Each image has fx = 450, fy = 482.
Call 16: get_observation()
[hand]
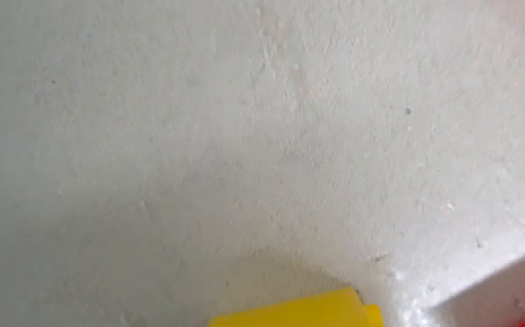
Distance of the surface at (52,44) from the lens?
Its depth is about 12.1 cm.
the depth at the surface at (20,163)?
Looks like 12.2 cm.
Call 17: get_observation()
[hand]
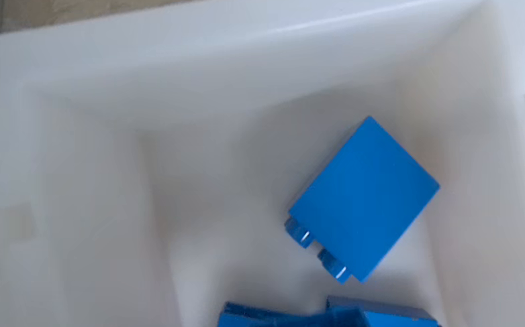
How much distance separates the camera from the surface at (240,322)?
Estimated at 15.3 cm.
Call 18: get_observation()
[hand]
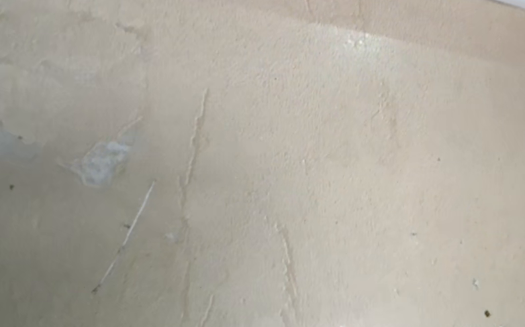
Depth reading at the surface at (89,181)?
Somewhere near 16.9 cm.
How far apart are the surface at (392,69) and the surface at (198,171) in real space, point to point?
Around 10.3 cm.
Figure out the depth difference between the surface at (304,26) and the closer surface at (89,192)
3.4 cm.
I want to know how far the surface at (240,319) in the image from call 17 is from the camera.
About 15.3 cm from the camera.
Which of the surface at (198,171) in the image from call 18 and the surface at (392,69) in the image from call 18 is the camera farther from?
That's the surface at (392,69) in the image from call 18.
